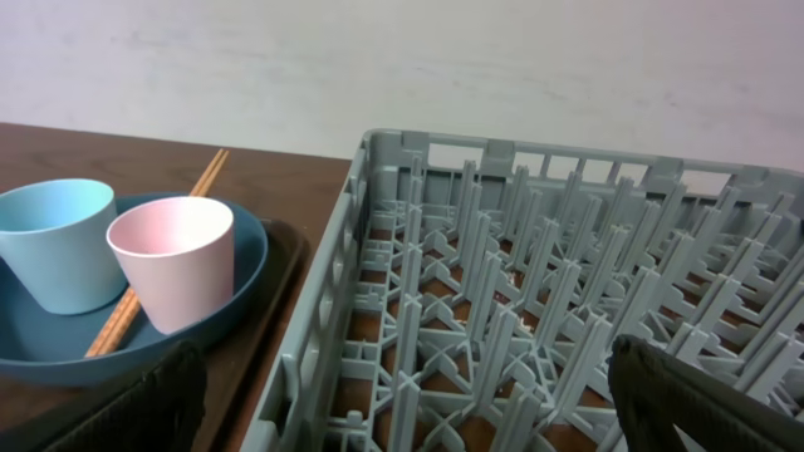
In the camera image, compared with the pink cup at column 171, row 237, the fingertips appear lower.
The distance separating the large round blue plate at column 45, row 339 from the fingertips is 31.8 centimetres.
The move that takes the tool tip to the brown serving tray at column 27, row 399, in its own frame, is 23.1 centimetres left, 13.2 centimetres down and 11.0 centimetres forward.
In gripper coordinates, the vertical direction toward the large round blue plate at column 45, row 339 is down.
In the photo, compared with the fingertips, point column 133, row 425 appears lower.
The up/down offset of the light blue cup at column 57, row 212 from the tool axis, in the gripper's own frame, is 4.7 centimetres down.
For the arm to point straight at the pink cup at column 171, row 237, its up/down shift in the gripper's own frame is 6.4 centimetres down.
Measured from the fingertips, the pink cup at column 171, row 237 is 27.0 centimetres away.
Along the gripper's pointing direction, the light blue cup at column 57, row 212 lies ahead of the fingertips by 20.6 centimetres.
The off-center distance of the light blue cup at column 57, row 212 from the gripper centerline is 25.8 centimetres left.
